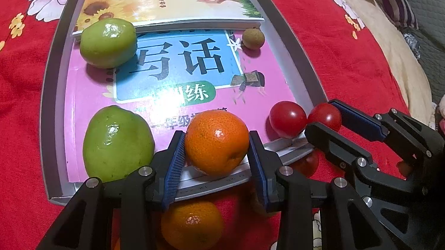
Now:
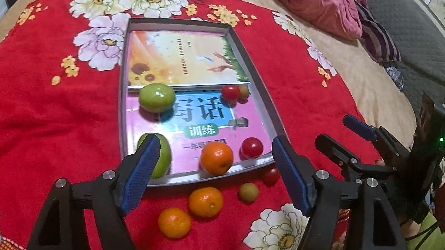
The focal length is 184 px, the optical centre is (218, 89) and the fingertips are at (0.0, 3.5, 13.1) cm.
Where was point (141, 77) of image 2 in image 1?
[94, 18]
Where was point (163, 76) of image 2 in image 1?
[127, 12]
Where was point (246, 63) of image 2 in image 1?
out of view
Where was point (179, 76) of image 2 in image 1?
[152, 10]
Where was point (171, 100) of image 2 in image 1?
[129, 42]
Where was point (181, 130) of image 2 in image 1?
[149, 95]
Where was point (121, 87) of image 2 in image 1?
[58, 32]
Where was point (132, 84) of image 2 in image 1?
[79, 29]
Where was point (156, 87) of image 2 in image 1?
[106, 23]
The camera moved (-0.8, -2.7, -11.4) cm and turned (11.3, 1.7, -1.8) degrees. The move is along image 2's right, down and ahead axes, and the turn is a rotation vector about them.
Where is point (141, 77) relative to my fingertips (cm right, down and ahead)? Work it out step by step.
In image 1: (94, 18)
Lens distortion: too large to triangulate
Depth by eye ~ 26.4 cm
Right of the camera ~ -11.7 cm
Down from the camera ~ -1.7 cm
Offset = (right, down, depth) - fingertips = (-11.7, -1.7, 26.4) - (0.0, 3.5, 13.1) = (-11.7, -5.2, 13.3) cm
Would the fingertips close on that exact spot? no
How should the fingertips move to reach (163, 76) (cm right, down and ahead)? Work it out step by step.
In image 1: (127, 12)
Lens distortion: too large to triangulate
Depth by eye ~ 28.0 cm
Right of the camera = (x - centre x) * depth / focal length = (163 - 218) * 28.0 / 184 = -8.4 cm
Down from the camera = (y - centre y) * depth / focal length = (76 - 89) * 28.0 / 184 = -2.0 cm
Offset = (right, down, depth) - fingertips = (-8.4, -2.0, 28.0) - (0.0, 3.5, 13.1) = (-8.4, -5.5, 14.9) cm
Would the fingertips close on that exact spot? no
